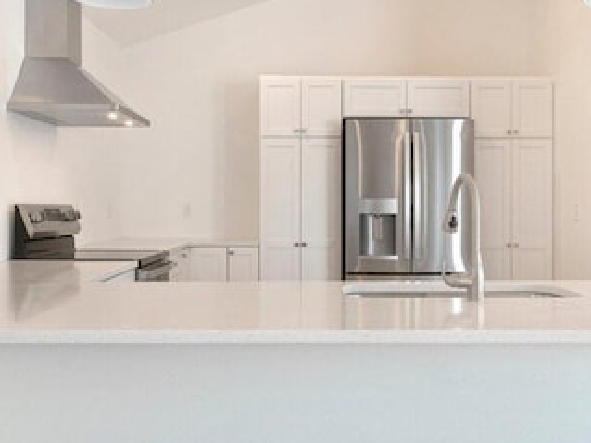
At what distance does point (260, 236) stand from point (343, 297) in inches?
122

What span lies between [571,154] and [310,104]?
5.88 ft

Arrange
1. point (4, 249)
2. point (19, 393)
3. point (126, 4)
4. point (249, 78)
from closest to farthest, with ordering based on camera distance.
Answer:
point (19, 393) → point (126, 4) → point (4, 249) → point (249, 78)

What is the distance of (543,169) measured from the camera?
504 cm

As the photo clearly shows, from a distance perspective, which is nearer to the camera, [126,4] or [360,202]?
[126,4]

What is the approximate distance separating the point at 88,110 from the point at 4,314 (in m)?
1.93

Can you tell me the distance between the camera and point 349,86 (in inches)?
199

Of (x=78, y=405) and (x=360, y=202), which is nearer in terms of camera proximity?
(x=78, y=405)

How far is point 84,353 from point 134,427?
0.76ft

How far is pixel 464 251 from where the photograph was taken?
16.2 ft

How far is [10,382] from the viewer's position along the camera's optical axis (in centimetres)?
185

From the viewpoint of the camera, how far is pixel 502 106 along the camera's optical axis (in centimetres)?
505

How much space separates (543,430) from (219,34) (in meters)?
4.48

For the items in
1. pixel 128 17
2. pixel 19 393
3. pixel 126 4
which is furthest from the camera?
pixel 128 17

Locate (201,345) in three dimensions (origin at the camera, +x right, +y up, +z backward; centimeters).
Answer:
(-25, -33, -188)

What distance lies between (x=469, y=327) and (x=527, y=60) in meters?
4.57

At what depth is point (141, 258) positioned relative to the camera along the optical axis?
12.0ft

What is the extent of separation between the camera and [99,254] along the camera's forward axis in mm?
3873

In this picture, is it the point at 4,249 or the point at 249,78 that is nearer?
the point at 4,249

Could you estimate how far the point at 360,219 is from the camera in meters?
4.86

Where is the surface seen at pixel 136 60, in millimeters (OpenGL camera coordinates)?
(-1268, 1284, -5676)

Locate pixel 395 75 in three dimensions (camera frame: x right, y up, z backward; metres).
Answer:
(0.80, 1.17, -5.69)

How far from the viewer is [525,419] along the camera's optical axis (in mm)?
1874
